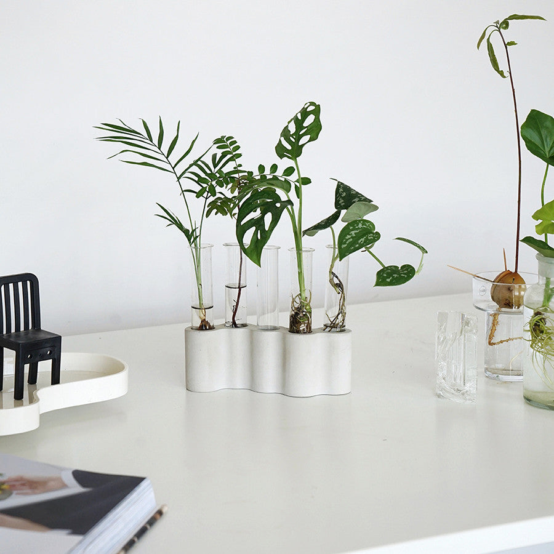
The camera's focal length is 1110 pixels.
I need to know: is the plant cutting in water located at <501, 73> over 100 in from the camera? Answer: No.
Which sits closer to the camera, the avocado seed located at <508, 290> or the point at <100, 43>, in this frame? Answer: The avocado seed located at <508, 290> is nearer.
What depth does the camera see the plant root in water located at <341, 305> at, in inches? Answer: I'd estimate 48.6 in.
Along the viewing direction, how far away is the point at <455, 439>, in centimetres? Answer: About 112.5 cm from the camera.
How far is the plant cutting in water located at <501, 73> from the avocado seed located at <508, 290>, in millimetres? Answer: They're about 243 mm apart.
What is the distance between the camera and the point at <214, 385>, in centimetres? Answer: That's 125.2 cm.
